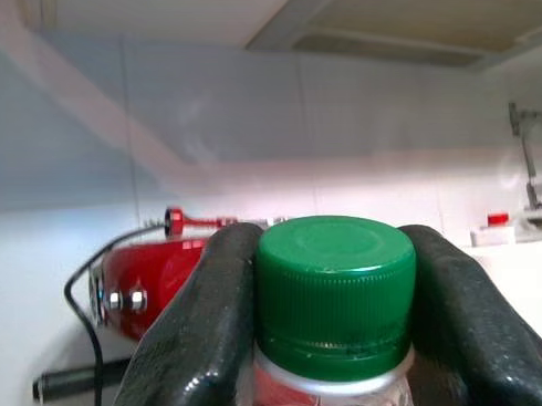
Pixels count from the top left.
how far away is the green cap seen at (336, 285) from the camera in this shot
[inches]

2.6 in.

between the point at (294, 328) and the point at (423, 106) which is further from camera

The point at (423, 106).

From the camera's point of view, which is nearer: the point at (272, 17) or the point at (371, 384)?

The point at (371, 384).

